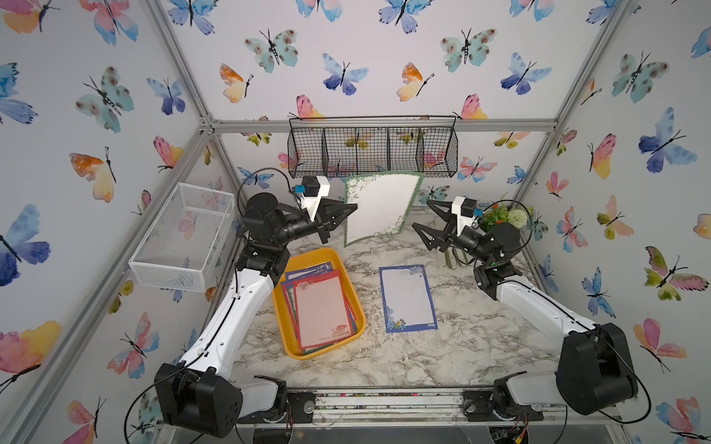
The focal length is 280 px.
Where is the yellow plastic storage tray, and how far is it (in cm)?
(322, 256), 99.9 cm
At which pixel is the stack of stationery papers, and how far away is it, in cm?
(316, 299), 129.5 cm
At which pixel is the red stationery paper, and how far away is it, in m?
(318, 298), 1.301 m
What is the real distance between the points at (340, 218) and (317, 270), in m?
0.450
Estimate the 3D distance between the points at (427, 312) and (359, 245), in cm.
36.9
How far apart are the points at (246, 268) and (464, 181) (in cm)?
94.8
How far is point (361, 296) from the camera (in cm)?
96.7
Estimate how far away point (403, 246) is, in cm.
110.7
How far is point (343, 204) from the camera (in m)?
0.608
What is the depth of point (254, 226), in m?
0.497
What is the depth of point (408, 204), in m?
0.665
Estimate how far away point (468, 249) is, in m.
0.666
